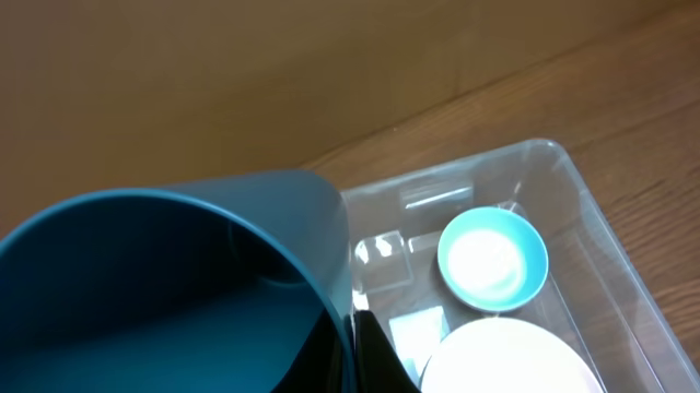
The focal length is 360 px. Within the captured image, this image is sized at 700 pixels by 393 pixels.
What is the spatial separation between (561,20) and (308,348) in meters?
0.62

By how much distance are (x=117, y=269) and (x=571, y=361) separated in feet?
1.45

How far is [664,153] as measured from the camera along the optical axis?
48.6cm

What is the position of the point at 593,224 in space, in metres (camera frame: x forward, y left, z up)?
(0.366, -0.252, -0.028)

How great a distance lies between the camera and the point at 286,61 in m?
0.42

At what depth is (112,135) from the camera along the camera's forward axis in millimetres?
416

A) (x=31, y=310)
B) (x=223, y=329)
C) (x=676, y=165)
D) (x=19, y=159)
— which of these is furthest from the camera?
(x=676, y=165)

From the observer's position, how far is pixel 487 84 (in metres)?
0.58

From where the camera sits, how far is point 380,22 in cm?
41.4

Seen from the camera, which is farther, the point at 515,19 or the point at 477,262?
the point at 515,19

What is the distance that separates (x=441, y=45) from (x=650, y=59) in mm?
355

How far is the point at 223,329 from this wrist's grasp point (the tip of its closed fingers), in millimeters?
71

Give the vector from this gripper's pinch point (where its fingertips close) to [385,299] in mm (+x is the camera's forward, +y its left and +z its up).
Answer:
(380, -47, -103)

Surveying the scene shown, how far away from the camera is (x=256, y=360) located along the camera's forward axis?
0.13m

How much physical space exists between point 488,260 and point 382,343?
0.41 m

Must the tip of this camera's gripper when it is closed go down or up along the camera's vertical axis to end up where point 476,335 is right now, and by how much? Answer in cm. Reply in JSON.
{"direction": "down", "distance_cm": 12.6}

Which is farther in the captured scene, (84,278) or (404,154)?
(404,154)

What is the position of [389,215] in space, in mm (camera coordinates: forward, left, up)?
(445, -48, -22)

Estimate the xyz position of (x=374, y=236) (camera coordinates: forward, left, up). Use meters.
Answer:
(0.496, -0.033, -0.054)

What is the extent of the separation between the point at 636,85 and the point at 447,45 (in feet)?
1.02

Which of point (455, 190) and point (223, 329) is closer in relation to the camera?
point (223, 329)

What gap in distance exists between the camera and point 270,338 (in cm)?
14.0

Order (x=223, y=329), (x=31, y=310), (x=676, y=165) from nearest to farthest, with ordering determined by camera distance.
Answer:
(x=31, y=310) → (x=223, y=329) → (x=676, y=165)

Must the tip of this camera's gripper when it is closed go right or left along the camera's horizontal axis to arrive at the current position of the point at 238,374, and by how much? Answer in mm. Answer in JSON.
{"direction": "left", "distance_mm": 38}

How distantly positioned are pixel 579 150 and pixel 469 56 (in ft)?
0.69

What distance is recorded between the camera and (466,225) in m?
0.45

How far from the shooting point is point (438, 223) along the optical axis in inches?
19.23
